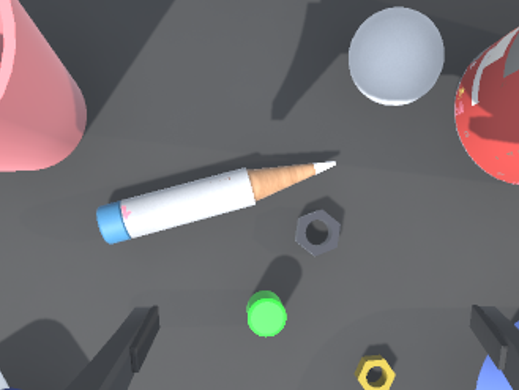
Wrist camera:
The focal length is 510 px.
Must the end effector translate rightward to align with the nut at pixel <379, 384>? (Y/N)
Y.
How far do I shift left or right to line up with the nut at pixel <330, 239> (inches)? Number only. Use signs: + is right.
0.5
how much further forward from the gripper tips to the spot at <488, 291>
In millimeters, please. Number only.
112
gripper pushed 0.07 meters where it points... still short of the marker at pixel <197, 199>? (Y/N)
Y.
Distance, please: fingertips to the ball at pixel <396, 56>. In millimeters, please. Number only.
125
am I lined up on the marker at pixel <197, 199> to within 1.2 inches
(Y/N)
N.
